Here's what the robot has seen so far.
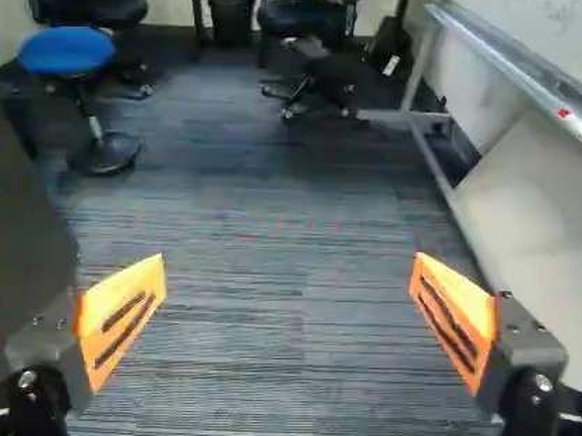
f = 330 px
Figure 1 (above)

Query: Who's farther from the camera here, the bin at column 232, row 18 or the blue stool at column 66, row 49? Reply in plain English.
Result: When the bin at column 232, row 18 and the blue stool at column 66, row 49 are compared by camera distance, the farther is the bin.
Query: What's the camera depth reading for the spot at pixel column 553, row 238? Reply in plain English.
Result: The distance from the camera to the spot at pixel column 553, row 238 is 105 centimetres.
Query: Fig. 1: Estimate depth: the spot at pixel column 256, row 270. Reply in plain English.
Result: The estimated depth of the spot at pixel column 256, row 270 from the camera is 123 centimetres.
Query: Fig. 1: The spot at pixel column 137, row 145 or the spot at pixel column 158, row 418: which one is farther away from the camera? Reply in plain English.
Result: When the spot at pixel column 137, row 145 and the spot at pixel column 158, row 418 are compared by camera distance, the farther is the spot at pixel column 137, row 145.
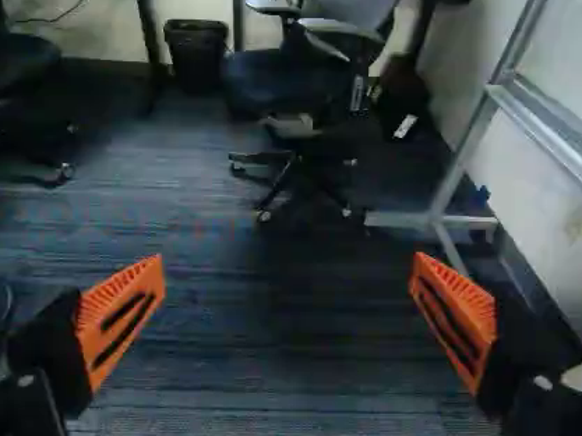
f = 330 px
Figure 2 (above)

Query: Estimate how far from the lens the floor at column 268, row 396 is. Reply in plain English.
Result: From where the picture was taken, the floor at column 268, row 396 is about 96 centimetres away.
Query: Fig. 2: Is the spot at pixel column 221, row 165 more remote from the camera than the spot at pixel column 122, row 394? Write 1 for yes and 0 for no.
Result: 1
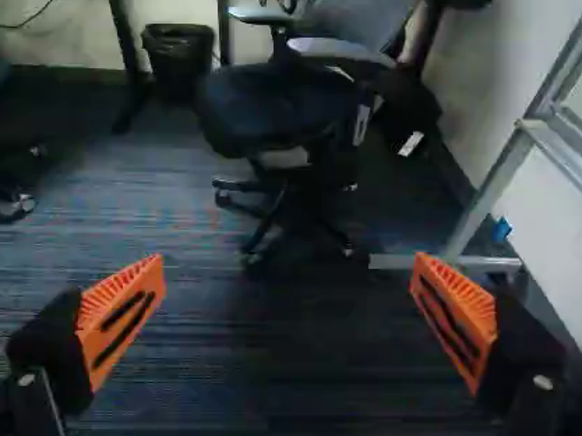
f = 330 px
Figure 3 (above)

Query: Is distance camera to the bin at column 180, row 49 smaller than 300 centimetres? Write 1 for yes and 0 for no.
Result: 1
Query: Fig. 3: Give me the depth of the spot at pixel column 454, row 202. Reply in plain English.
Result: The camera is separated from the spot at pixel column 454, row 202 by 154 centimetres.
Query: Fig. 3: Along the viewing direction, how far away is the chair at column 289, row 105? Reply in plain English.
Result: The photo places the chair at column 289, row 105 at a depth of 96 centimetres.
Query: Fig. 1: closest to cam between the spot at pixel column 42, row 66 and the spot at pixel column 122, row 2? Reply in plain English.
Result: Measured from the camera, the closer of the spot at pixel column 42, row 66 and the spot at pixel column 122, row 2 is the spot at pixel column 42, row 66.
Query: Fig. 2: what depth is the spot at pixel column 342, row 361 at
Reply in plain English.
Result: The distance from the camera to the spot at pixel column 342, row 361 is 104 centimetres.
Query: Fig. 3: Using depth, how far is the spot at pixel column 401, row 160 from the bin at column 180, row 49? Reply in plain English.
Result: The spot at pixel column 401, row 160 and the bin at column 180, row 49 are 131 centimetres apart.
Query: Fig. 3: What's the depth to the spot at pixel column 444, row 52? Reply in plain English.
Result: By my estimate, the spot at pixel column 444, row 52 is 171 centimetres from the camera.
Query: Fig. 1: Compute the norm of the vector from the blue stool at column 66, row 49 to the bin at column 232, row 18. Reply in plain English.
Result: As the crow flies, the blue stool at column 66, row 49 to the bin at column 232, row 18 is 173 centimetres.
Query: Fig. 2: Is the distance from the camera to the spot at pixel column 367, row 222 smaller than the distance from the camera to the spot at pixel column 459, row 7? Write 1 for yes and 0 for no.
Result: 1
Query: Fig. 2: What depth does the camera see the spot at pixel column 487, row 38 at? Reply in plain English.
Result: Along the camera's viewing axis, the spot at pixel column 487, row 38 is 146 centimetres out.
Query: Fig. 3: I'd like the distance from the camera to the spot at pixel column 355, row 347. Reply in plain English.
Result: The camera sees the spot at pixel column 355, row 347 at a depth of 105 centimetres.
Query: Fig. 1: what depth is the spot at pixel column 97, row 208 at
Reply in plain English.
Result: From where the picture was taken, the spot at pixel column 97, row 208 is about 137 centimetres away.
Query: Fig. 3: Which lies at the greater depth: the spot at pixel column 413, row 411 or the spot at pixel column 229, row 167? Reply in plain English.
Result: Of the two, the spot at pixel column 413, row 411 and the spot at pixel column 229, row 167, the farther is the spot at pixel column 229, row 167.
